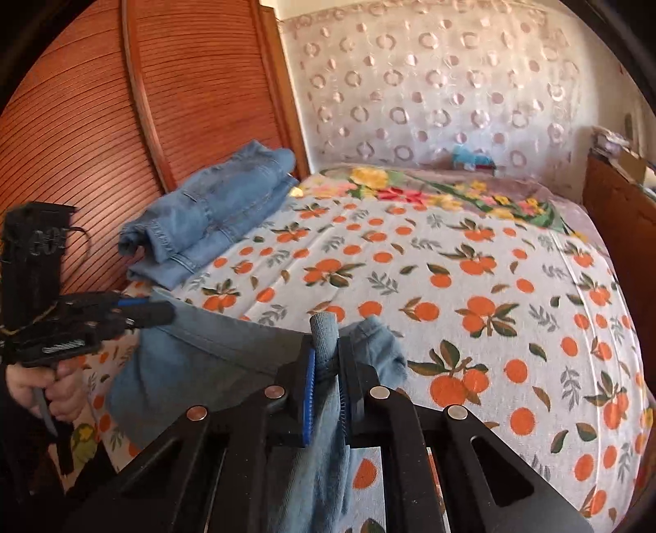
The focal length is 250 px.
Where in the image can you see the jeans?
(213, 213)

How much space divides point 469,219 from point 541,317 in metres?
0.20

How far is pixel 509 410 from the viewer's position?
136 millimetres

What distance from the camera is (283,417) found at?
2.91 inches

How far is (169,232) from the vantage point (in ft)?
0.96

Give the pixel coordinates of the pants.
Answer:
[213, 353]

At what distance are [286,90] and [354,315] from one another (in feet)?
4.57

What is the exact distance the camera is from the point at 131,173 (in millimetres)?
599

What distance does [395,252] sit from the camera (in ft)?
1.01

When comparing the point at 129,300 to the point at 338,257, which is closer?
the point at 129,300

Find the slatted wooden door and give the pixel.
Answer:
(103, 123)

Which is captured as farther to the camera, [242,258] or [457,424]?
[242,258]

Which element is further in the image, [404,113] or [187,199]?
[404,113]

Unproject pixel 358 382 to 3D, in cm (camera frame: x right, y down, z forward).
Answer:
(1.3, 3.5, 8.9)

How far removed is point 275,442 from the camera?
0.222 feet

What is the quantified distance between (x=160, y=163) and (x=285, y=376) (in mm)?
892

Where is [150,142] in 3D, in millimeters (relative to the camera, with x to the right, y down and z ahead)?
(-559, -467, 608)

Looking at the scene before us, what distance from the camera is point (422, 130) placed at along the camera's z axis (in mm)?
1631

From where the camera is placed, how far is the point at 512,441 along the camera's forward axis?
0.12m

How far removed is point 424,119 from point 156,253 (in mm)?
2024
